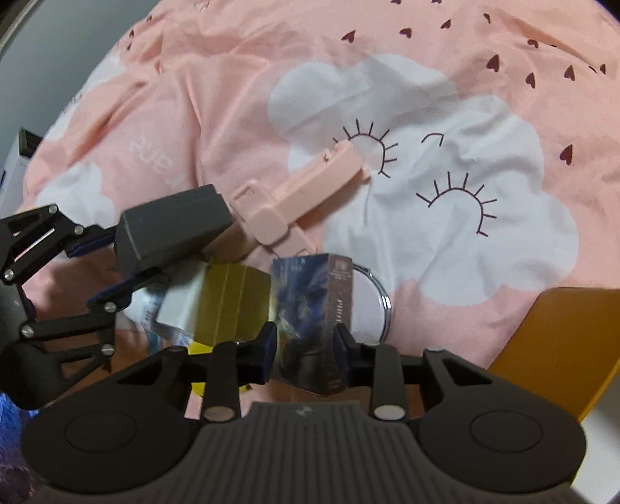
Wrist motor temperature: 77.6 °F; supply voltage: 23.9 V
Input: In this picture, how far from the camera is the point at (433, 109), in m? Round it.
Output: 0.17m
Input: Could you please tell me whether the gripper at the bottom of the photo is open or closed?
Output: It is open, at least partly.
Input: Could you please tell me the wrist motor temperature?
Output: The wrist motor temperature is 77.6 °F.
Input: What's the depth of the gold box at (233, 302) in this frame, in m? Round it.
Output: 0.19m
Input: Is the point at (271, 291) or is the dark blue box at (310, 314) the farther one from the camera?
Output: the point at (271, 291)
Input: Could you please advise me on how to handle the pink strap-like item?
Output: Grip it gently around its middle.
Input: how far away is the dark blue box at (310, 314) from the gold box at (233, 302)
Answer in m. Round it.
Output: 0.05m
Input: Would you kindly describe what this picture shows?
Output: Black grippers reach over a pile of small boxes and other items lying on a pink fabric printed with white clouds, suns and small hearts.
